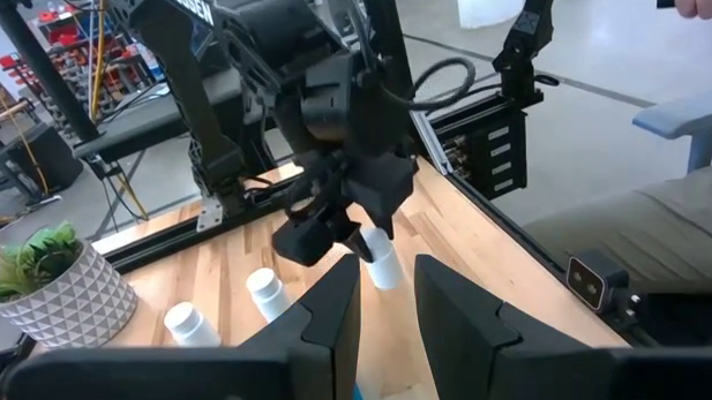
Distance of the spot at x=427, y=241 from camera < 100 centimetres? Return a boolean.
=> true
What's farther from the viewpoint: the spot at x=340, y=303 or the spot at x=287, y=272?
=> the spot at x=287, y=272
depth from camera for the spot at x=57, y=76
Roughly is fine. Say it as you would aloud.
=> eighty-one centimetres
From where this photo was taken, how far away is the spot at x=421, y=282? Roughly is fine. Say it as you would aloud.
=> ten centimetres
What's the distance to the spot at x=458, y=128 from the camera position? Roughly is fine. Say it as you would aloud.
=> seventy-nine centimetres
From the camera, how far is the spot at x=218, y=21? Roughly is fine. Say it as you would aloud.
=> thirty-one centimetres
